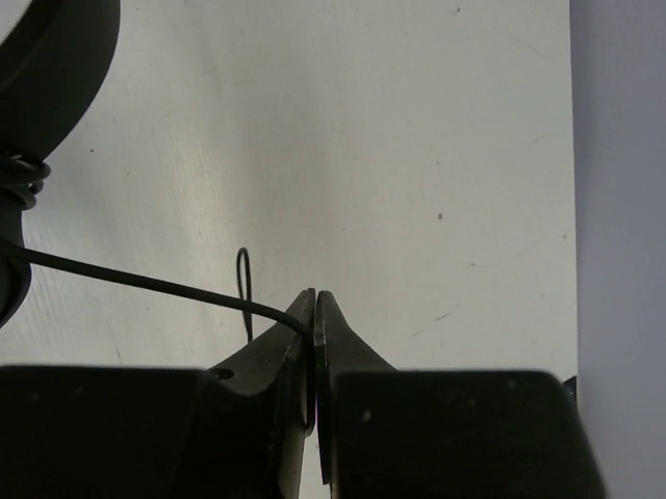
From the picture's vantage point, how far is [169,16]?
0.988ft

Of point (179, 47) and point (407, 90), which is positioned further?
point (407, 90)

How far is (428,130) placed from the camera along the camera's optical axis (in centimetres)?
41.1

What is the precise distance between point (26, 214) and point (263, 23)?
231mm

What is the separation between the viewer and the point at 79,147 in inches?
11.37

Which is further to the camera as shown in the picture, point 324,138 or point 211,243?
point 324,138

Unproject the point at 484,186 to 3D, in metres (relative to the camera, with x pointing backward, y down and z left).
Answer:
(-0.451, -0.077, -0.167)

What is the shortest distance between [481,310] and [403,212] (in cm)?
16.2

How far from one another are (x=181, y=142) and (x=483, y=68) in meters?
0.319

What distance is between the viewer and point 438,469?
3.1cm

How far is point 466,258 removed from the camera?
17.88 inches

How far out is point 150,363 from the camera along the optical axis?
32.9 cm

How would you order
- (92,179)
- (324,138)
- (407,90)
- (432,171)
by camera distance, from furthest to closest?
(432,171)
(407,90)
(324,138)
(92,179)

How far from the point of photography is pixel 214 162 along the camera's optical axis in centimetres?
32.9

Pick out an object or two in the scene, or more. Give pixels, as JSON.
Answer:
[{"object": "thin black cord", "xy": [135, 279]}, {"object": "ear cup", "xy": [42, 83]}]

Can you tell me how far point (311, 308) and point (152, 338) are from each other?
250mm

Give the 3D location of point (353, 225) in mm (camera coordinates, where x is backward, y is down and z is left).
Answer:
(-390, -29, -19)

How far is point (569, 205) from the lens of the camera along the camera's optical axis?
51.3 centimetres
